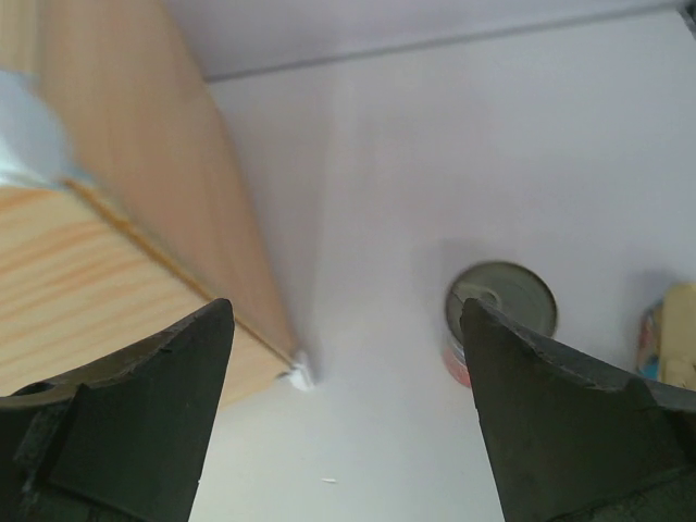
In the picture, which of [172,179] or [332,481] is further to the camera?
[332,481]

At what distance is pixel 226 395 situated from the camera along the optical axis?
1.181ft

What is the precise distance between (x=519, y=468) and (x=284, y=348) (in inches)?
10.48

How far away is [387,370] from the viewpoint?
38.9 centimetres

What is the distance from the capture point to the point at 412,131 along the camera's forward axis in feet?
1.701

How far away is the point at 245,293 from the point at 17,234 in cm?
15.9

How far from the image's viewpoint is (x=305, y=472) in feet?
1.179

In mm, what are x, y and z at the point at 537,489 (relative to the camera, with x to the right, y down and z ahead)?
(40, 49, 90)

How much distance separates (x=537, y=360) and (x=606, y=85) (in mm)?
544

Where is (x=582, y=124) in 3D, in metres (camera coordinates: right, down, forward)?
(0.265, -0.156, 0.484)

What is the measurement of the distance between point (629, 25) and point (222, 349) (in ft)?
2.186

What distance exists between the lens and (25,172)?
122 mm

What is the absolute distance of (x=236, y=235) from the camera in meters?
0.353

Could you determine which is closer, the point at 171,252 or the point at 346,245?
the point at 171,252

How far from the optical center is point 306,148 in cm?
53.2

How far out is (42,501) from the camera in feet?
0.200

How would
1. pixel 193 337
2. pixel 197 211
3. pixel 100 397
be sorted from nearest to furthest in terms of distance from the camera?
1. pixel 100 397
2. pixel 193 337
3. pixel 197 211

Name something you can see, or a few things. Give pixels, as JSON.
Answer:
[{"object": "pale lid", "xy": [500, 302]}]
